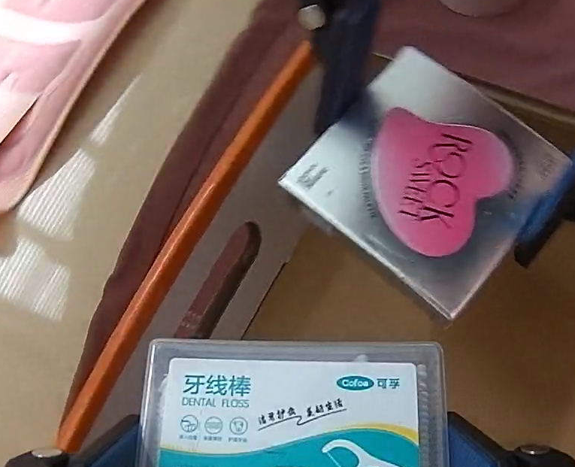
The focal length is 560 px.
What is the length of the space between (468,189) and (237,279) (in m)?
0.121

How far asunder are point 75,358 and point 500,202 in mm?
244

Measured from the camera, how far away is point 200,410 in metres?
0.136

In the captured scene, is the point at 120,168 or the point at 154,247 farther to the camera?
the point at 120,168

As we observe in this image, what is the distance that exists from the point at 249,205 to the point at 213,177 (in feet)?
0.085

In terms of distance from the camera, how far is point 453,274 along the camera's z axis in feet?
0.490

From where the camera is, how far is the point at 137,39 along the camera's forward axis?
39.4 cm

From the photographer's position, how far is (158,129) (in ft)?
1.134

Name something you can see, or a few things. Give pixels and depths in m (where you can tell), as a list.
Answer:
- clear plastic dental floss box (295, 445)
- silver box (430, 180): 0.158 m

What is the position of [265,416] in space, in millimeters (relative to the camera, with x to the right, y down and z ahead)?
(-5, 45, 134)

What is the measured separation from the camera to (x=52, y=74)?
398 mm

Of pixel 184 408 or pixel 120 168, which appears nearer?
pixel 184 408

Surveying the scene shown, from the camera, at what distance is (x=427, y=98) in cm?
16.8

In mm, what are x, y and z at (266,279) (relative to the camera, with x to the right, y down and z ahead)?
(-10, 21, 260)

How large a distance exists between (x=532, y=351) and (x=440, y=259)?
9.6cm

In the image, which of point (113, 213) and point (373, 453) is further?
point (113, 213)

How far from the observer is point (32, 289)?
32.9 centimetres

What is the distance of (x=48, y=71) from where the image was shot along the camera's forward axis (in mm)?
405
